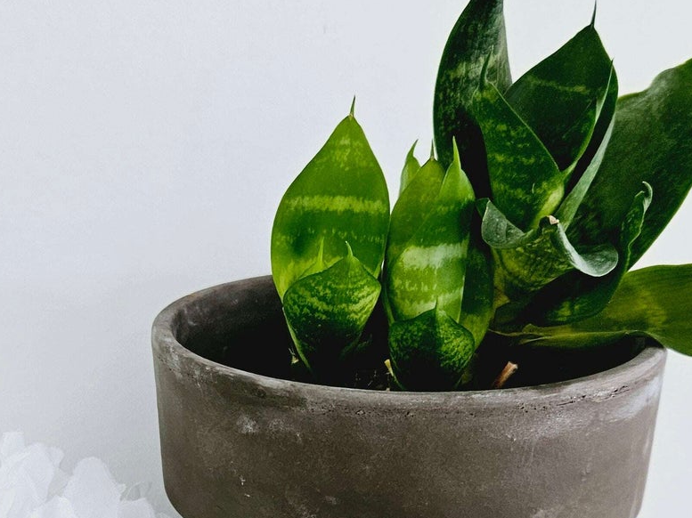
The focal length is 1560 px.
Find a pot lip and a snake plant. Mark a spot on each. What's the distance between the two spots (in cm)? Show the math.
Pot lip: pixel (394, 399), depth ≈ 37.0 cm
Snake plant: pixel (511, 217), depth ≈ 38.0 cm
Offset across the image ≈ 5.3 cm
Depth offset = 38.0 − 37.0 = 1.0 cm
Straight-line distance = √(offset across the image² + depth offset²) = √(5.3² + 1.0²) = 5.4 cm
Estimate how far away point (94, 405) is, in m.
0.51
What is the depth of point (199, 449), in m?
0.40
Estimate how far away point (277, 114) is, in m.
0.49
